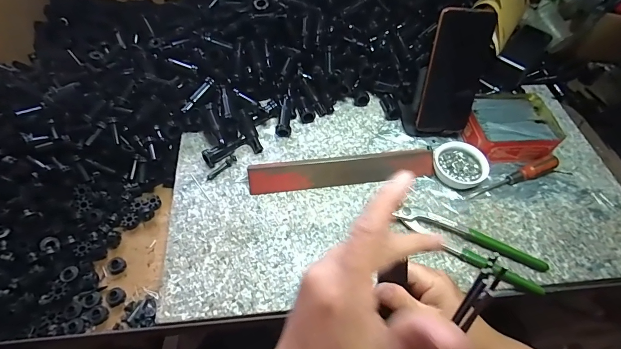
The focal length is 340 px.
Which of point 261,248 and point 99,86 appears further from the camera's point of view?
point 99,86

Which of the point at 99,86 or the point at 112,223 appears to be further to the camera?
the point at 99,86

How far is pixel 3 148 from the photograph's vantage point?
1.366ft

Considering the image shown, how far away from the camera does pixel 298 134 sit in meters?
0.53

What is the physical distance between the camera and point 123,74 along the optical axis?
0.50 metres

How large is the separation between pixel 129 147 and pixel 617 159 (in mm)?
772

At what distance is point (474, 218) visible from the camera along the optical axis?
45.9 cm

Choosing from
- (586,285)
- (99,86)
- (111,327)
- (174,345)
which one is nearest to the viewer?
(111,327)

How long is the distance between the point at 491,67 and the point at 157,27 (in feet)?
1.87

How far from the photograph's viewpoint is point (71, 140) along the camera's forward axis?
1.473 feet

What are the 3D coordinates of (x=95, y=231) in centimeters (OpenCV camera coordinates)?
(-27.2, 7.2, 43.1)

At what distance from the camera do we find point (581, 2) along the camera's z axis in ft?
2.07

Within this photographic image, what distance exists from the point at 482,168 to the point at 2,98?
2.112ft

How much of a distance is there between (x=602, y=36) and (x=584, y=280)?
49.8 centimetres

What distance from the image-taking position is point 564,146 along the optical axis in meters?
0.55

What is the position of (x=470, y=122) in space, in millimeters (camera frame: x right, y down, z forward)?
(242, -79, 514)

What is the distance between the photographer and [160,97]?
0.50 m

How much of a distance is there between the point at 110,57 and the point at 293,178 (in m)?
0.33

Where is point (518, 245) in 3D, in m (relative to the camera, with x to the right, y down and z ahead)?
(0.270, 0.092, 0.441)

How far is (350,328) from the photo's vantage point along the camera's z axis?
16.5cm

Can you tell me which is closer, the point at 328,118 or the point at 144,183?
the point at 144,183

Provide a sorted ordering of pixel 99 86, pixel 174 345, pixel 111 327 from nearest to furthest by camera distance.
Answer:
pixel 111 327
pixel 99 86
pixel 174 345

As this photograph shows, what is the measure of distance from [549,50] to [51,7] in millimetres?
972
